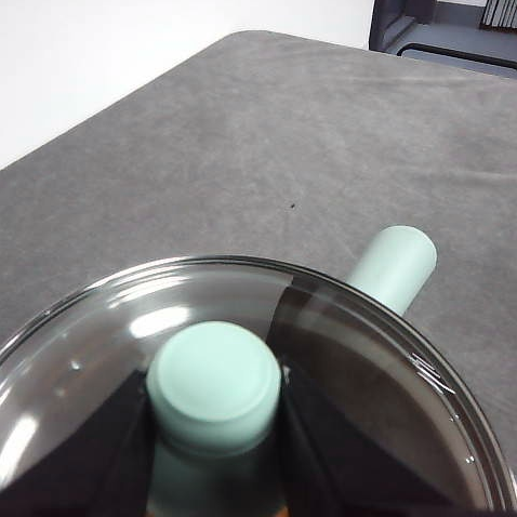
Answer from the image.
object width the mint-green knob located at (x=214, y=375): 1.1 inches
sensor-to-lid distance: 6.6 inches
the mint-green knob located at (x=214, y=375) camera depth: 4.2 inches
